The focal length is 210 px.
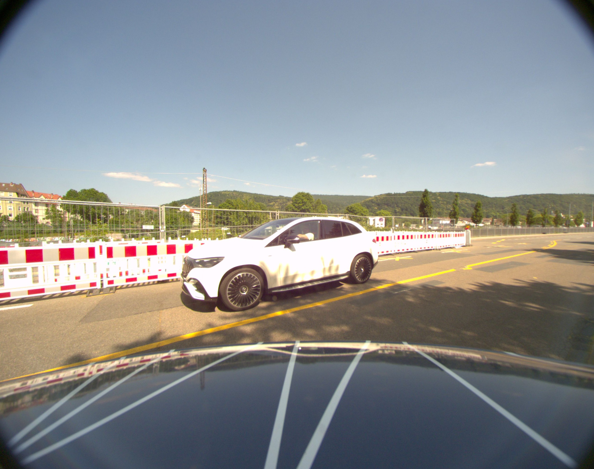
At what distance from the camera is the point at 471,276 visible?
6757mm

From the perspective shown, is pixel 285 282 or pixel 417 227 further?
pixel 417 227

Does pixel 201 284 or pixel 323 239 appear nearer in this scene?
pixel 201 284

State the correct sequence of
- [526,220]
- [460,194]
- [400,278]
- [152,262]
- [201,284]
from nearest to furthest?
[201,284]
[152,262]
[400,278]
[460,194]
[526,220]

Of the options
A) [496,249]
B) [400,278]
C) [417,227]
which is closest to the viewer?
[400,278]

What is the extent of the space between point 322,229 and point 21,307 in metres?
6.12

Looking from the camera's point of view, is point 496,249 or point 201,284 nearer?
point 201,284

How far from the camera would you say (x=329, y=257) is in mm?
4528

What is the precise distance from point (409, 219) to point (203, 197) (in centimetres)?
2775

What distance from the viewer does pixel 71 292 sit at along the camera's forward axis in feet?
14.4

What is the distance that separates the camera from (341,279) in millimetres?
4773

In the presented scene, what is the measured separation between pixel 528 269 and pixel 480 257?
256 centimetres

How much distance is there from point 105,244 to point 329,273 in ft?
78.0

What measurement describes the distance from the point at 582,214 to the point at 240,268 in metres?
90.0

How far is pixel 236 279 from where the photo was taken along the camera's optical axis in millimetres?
3496

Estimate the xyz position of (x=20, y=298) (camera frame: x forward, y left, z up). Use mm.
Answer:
(3998, 5317, -1180)

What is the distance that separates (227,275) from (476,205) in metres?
42.2

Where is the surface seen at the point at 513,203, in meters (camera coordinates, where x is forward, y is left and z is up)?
(39.48, -40.82, 6.24)

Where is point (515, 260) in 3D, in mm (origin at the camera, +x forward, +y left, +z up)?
(9635, -10040, -1096)

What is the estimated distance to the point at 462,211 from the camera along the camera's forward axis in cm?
2912

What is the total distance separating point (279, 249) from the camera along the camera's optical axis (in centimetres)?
398

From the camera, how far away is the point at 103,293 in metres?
4.42

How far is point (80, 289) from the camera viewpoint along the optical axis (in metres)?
4.51
